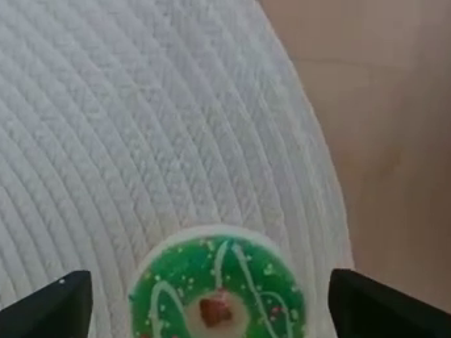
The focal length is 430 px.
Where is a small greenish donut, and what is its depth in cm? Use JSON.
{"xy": [217, 296], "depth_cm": 10.8}
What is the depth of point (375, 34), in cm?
11.6
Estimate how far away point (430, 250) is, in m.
0.124
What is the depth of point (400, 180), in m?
0.121
